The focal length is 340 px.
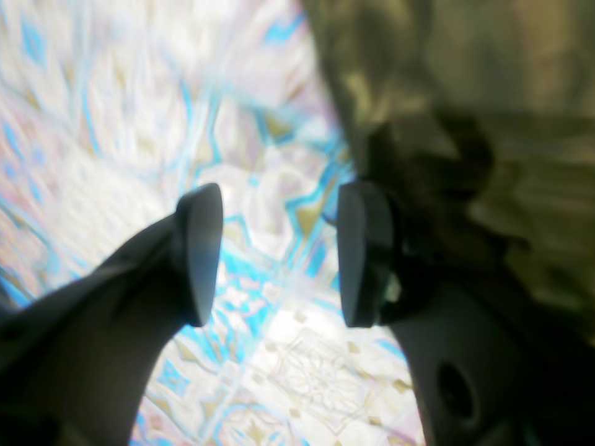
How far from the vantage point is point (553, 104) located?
127 millimetres

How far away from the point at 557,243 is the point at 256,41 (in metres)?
0.161

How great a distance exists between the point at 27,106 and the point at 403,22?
255 millimetres

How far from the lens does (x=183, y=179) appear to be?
202 mm

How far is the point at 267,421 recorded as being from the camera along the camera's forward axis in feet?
0.779

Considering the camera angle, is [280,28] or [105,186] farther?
[105,186]

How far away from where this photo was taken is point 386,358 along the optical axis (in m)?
0.186

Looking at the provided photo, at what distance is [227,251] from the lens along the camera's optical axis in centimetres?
20.6

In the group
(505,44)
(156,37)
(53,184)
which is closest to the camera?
(505,44)

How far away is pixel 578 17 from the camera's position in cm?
11.7

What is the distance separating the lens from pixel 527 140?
0.438 ft

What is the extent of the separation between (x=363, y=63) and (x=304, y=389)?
0.191 metres

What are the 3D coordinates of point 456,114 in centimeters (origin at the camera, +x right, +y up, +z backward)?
(6.5, 4.5, -14.0)

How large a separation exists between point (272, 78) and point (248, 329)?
0.150 m

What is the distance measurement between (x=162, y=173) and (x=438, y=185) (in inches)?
6.18

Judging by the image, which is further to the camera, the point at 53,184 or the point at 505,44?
the point at 53,184

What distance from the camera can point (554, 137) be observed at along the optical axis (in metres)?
0.130

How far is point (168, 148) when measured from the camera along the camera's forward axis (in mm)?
200

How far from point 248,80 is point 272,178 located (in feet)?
0.165

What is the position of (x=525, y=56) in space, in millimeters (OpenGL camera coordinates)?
(85, 62, -126)

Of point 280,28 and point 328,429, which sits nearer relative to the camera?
point 280,28

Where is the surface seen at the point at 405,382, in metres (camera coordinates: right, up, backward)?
(0.059, -0.088, -0.186)

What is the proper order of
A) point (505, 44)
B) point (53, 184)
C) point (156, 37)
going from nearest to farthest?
point (505, 44)
point (156, 37)
point (53, 184)
